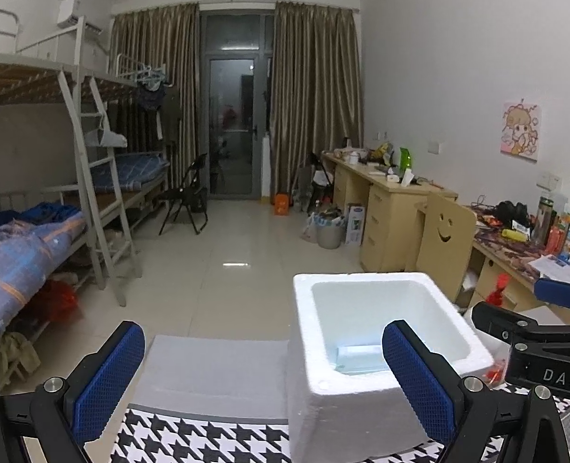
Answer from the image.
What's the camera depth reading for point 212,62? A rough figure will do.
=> about 11 ft
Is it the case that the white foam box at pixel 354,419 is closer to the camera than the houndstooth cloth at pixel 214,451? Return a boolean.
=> true
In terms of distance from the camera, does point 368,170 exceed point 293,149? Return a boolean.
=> false
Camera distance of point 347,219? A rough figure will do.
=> about 8 ft
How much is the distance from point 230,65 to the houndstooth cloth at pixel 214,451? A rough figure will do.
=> about 13 ft
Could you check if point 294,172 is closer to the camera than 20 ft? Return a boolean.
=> true
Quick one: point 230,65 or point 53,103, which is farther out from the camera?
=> point 230,65
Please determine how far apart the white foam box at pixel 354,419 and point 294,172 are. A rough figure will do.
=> about 12 ft
